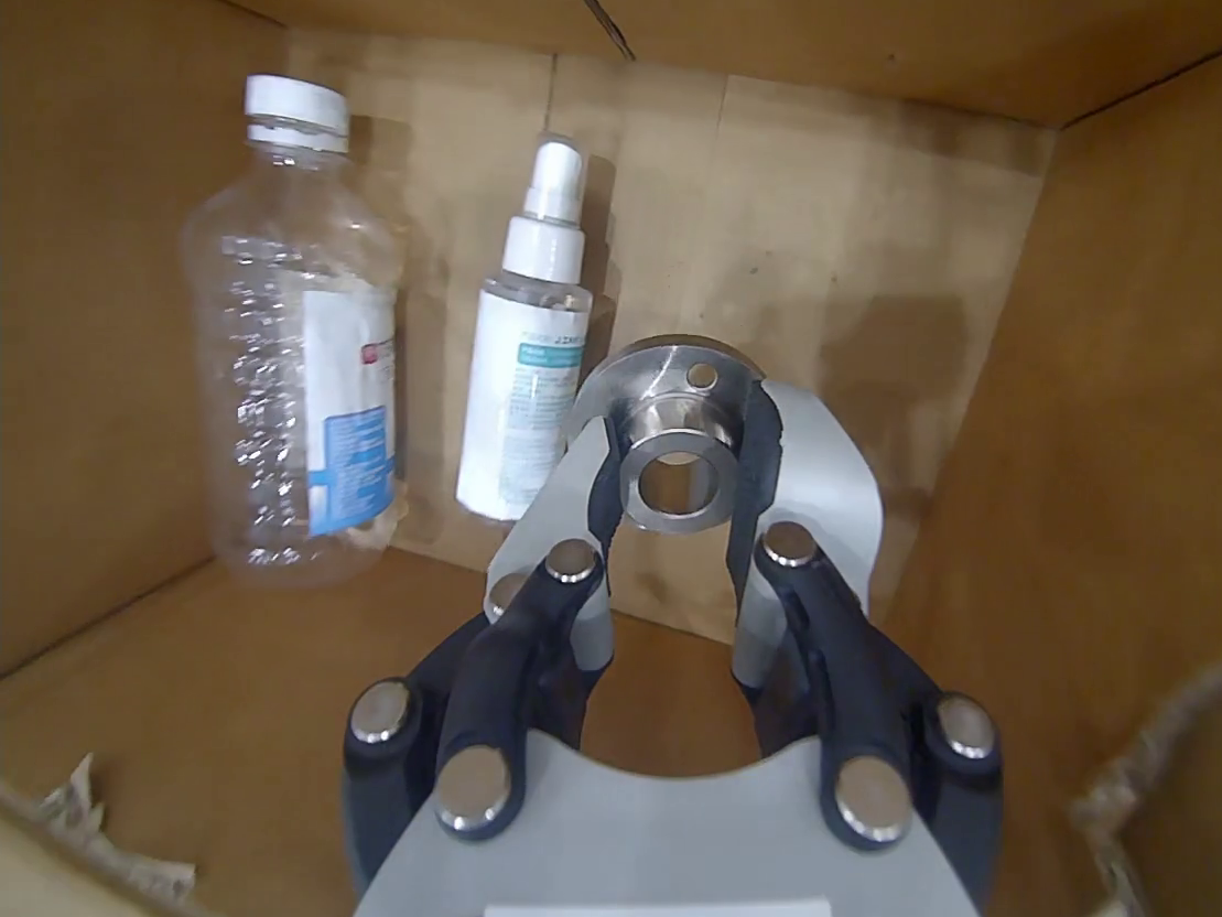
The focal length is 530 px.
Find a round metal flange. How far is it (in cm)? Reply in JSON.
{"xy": [673, 399], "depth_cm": 12.3}
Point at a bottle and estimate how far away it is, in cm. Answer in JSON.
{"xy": [291, 266], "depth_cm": 18.1}
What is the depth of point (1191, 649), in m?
0.074
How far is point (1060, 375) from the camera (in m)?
0.130
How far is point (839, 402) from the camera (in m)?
0.195
